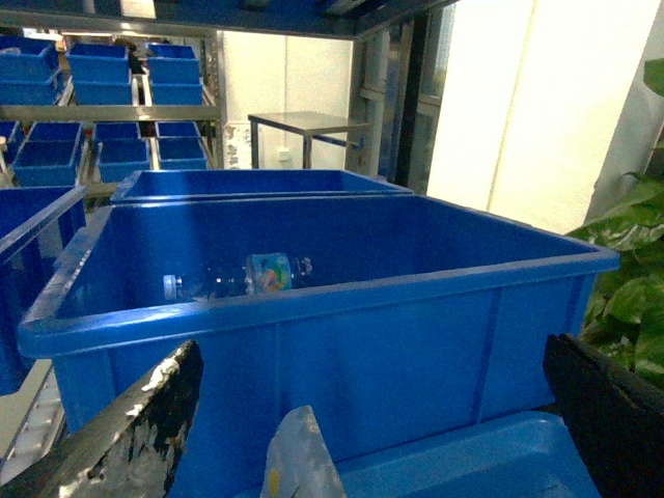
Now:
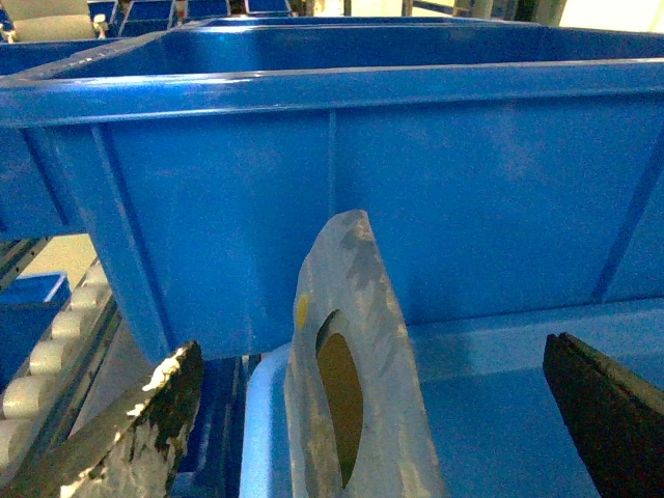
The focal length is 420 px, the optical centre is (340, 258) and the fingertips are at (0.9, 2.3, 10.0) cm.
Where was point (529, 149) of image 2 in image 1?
[412, 330]
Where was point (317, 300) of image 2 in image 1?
[286, 475]
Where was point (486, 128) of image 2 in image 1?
[383, 320]
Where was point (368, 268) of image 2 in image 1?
[319, 454]
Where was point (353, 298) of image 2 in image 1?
[312, 476]
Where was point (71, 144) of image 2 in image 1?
[77, 361]
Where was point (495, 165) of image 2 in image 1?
[391, 342]
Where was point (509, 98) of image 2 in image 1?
[395, 303]
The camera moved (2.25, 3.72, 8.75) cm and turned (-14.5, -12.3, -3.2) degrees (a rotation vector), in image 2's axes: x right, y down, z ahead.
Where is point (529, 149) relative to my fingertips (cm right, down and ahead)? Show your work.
Same point in image 1: (412, 330)
Lens distortion: small
Without the rotation = (412, 330) rotated by (14.5, 12.3, 3.2) degrees = (507, 230)
Shift in y = 230 - 149 = 81 px
Pixels from centre = 230 - 258 = -28 px
Depth = (focal length * move down - pixels from centre * move ahead) / shift = (420 * 3.72 - (-28) * 8.75) / 81 = (1562.4 - (-245)) / 81 = 1807.4 / 81 = 22.3 cm
Right of the camera = (x - centre x) * depth / focal length = (529 - 340) * 22.3 / 420 = 10.0 cm
Down from the camera = (y - centre y) * depth / focal length = (149 - 258) * 22.3 / 420 = -5.8 cm
From the fingertips = (right, down, depth) - fingertips = (10.0, -5.8, 22.3) - (0.9, 2.3, 10.0) = (9.1, -8.1, 12.3) cm
Between the fingers? no
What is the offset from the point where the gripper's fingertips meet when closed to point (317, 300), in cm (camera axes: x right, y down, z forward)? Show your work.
Same point in image 1: (286, 475)
Lens distortion: small
Without the rotation = (286, 475) rotated by (14.5, 12.3, 3.2) degrees = (370, 352)
Shift in x = 370 - 317 = 53 px
Pixels from centre = 370 - 340 = 30 px
Depth = (focal length * move right - pixels from centre * move ahead) / shift = (420 * 2.25 - 30 * 8.75) / 53 = (945 - 262.5) / 53 = 682.5 / 53 = 12.9 cm
Right of the camera = (x - centre x) * depth / focal length = (317 - 340) * 12.9 / 420 = -0.7 cm
Down from the camera = (y - centre y) * depth / focal length = (300 - 258) * 12.9 / 420 = 1.3 cm
From the fingertips = (right, down, depth) - fingertips = (-0.7, 1.3, 12.9) - (0.9, 2.3, 10.0) = (-1.6, -1.0, 2.9) cm
Between the fingers? no
